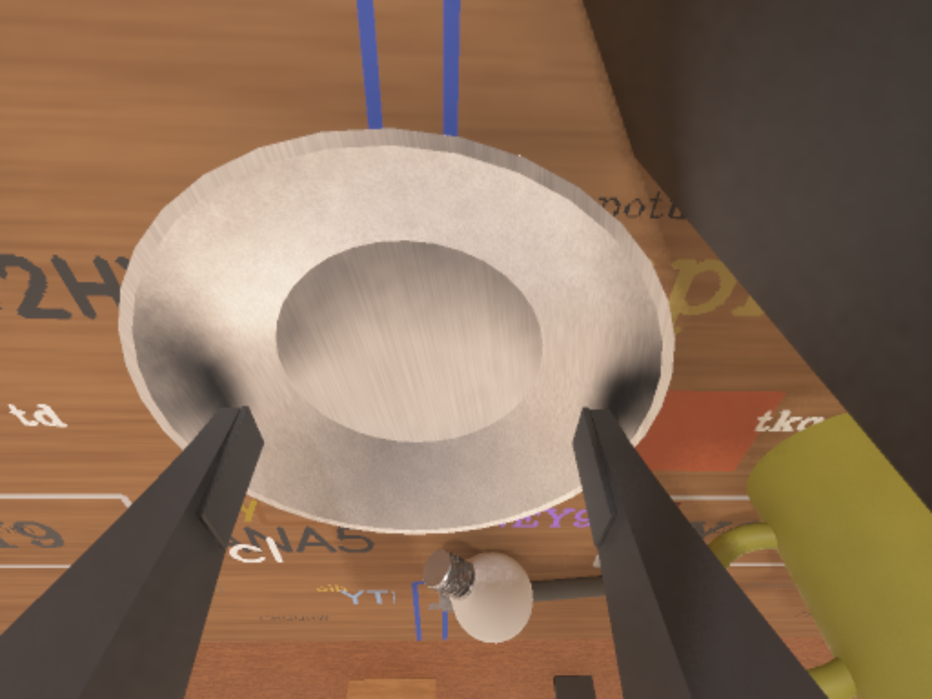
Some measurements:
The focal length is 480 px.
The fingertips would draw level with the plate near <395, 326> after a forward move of 1.7cm.
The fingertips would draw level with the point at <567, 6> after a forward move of 2.4cm.
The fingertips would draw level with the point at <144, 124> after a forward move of 2.3cm.
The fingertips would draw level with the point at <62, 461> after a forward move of 1.8cm.
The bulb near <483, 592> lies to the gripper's right.
